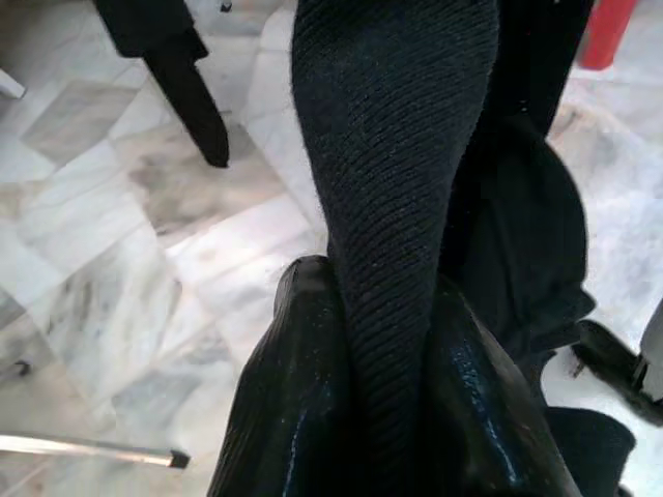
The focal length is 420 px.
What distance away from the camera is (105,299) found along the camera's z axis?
0.907 meters

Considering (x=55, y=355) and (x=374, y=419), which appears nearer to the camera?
(x=374, y=419)

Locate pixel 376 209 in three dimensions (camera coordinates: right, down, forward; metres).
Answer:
(0.006, -0.006, 0.061)

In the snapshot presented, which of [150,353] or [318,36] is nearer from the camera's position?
[318,36]

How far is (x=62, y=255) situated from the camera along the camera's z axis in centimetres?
96.6

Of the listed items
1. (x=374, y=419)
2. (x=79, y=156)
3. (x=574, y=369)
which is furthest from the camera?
(x=79, y=156)

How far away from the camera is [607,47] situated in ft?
2.815

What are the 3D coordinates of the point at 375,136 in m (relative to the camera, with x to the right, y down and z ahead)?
(0.006, -0.017, 0.062)

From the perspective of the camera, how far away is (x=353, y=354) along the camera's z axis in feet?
0.199

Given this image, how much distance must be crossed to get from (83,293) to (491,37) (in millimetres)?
1046

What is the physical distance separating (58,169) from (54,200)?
0.089 m

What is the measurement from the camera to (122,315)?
88.7 cm

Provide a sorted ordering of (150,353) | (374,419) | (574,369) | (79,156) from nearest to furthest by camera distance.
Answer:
(374,419)
(574,369)
(150,353)
(79,156)

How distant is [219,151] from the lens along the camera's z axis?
2.809ft

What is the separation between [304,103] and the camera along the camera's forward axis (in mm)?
69

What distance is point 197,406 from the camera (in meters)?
0.794

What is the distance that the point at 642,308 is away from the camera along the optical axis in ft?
2.301

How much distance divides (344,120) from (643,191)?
0.940 metres

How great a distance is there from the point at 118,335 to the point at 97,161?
46.1 cm

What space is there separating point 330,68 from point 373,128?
13 mm

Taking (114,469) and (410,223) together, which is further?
(114,469)

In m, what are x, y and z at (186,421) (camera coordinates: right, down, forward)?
(-0.281, 0.330, 0.789)

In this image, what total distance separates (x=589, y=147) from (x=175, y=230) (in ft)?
2.955
